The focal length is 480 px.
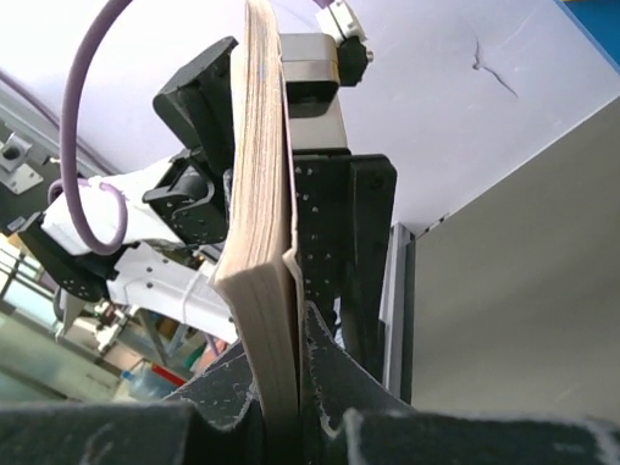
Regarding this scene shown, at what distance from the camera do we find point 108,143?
81.6cm

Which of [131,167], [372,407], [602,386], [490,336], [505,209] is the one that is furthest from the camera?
[131,167]

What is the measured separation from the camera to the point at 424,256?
0.681 metres

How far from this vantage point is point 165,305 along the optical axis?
0.524 meters

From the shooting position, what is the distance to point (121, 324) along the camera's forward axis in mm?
3103

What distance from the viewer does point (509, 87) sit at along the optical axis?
0.645 meters

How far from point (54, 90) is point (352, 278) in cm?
74.3

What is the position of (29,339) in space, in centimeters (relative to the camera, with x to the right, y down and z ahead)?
(-250.2, 95.9, 416.5)

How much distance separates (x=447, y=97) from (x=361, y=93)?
118mm

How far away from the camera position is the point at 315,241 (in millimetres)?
254

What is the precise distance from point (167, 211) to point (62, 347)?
4564mm

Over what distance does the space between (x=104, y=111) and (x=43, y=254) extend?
37.1 centimetres

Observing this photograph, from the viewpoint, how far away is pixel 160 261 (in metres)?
0.534

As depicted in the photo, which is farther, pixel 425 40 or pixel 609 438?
pixel 425 40

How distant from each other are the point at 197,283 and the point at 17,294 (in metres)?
4.292

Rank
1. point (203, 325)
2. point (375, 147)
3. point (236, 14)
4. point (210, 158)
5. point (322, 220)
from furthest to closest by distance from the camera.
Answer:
point (375, 147) → point (236, 14) → point (203, 325) → point (210, 158) → point (322, 220)

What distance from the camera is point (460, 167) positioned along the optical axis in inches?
28.79

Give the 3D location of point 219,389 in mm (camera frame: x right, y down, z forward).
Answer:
(-15, 26, 79)

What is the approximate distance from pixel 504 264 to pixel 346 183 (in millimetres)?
359

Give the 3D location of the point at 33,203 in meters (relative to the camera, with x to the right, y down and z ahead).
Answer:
(-0.465, -0.049, 0.790)

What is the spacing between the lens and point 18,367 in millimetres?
4145

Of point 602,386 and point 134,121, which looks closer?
point 602,386
